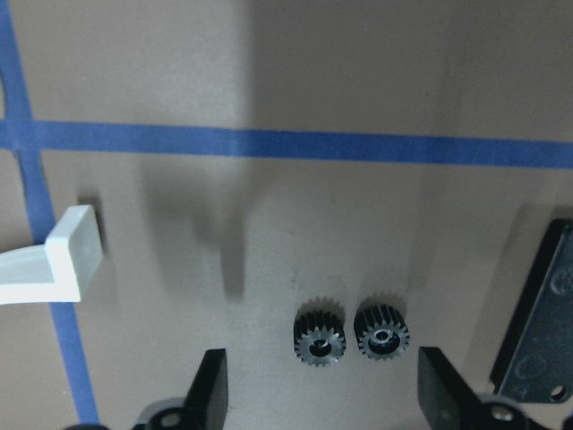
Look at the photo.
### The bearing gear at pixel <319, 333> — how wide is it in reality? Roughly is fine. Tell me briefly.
Just about 21 mm.

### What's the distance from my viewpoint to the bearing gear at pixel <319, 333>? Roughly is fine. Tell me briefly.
It's about 170 mm away.

